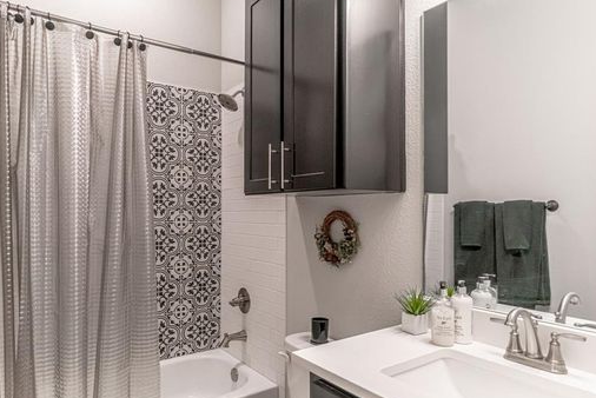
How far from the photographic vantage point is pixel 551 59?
108 cm

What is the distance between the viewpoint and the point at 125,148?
5.87 ft

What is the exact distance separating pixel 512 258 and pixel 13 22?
200 centimetres

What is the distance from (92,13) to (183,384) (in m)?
2.18

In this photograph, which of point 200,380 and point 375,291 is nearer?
point 375,291

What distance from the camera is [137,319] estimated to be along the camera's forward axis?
1.80 metres

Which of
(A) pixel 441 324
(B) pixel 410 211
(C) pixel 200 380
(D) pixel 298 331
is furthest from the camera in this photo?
(C) pixel 200 380

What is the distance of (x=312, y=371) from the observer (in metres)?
1.06

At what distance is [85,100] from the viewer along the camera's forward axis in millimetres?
1703

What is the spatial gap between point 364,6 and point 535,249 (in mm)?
902

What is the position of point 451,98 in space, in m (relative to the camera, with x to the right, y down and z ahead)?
(0.50, -0.33, 1.34)

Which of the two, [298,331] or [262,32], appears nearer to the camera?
[262,32]

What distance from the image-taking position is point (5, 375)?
1.54 m

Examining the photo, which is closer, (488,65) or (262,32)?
(488,65)

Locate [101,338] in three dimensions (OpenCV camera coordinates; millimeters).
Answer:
(-816, 579, 1730)

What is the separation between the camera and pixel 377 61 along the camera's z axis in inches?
53.9

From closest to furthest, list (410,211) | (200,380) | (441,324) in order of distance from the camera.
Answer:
(441,324), (410,211), (200,380)

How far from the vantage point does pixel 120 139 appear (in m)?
1.77

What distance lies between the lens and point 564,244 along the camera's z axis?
3.53 ft

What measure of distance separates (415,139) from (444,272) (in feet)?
1.49

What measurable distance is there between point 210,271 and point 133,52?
1.41 m

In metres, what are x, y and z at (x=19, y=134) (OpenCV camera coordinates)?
(-1.07, -0.25, 1.56)

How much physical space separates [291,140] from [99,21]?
154cm
